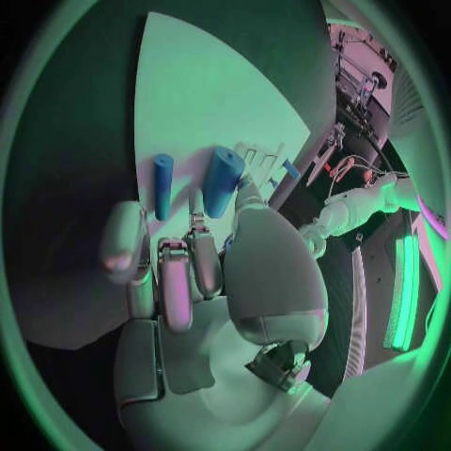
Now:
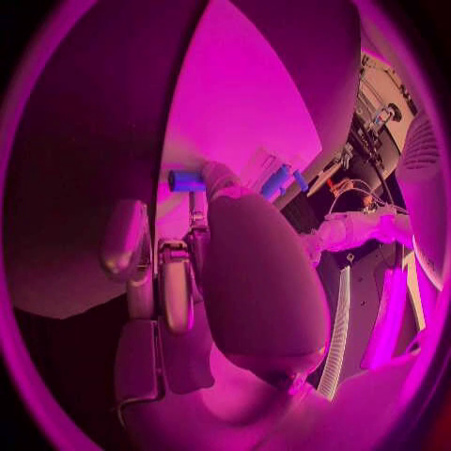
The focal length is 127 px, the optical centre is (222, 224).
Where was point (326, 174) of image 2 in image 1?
[322, 159]
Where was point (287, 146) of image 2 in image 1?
[270, 136]
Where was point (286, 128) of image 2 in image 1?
[262, 118]
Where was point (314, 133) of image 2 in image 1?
[296, 118]
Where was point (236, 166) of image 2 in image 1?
hidden
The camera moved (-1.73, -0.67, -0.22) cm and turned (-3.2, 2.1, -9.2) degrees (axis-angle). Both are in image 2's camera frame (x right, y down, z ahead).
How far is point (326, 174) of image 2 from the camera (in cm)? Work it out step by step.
In image 1: (322, 159)
Lens distortion: too large to triangulate
Depth by eye ≈ 125.0 cm
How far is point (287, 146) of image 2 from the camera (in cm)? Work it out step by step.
In image 1: (270, 136)
Lens distortion: too large to triangulate
Depth by eye ≈ 16.5 cm
